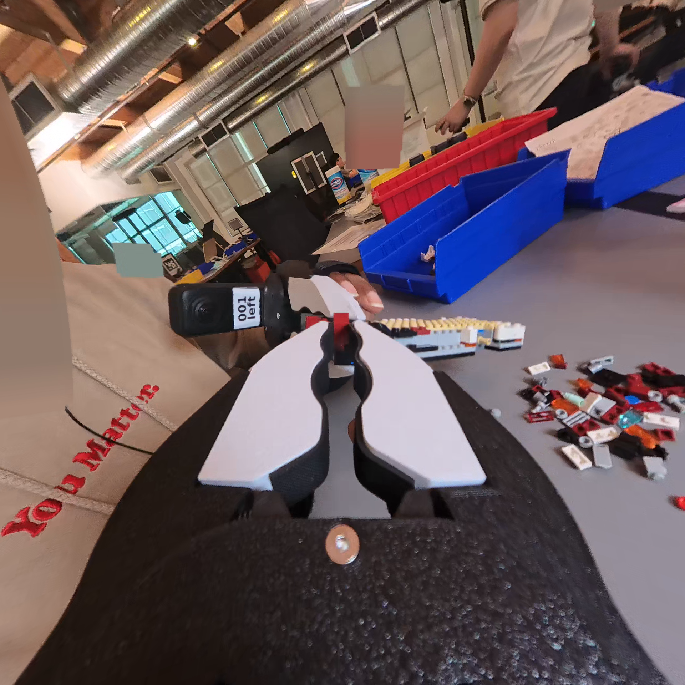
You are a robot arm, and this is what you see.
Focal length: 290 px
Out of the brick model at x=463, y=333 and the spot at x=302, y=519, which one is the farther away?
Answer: the brick model at x=463, y=333
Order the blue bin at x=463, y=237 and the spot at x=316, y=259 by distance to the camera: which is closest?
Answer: the blue bin at x=463, y=237
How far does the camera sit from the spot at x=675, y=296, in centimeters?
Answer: approximately 27.0 centimeters
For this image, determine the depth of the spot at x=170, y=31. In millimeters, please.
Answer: approximately 2667 millimeters
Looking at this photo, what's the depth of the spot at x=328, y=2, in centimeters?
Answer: approximately 390.6 centimeters
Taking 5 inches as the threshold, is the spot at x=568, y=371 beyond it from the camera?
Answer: yes
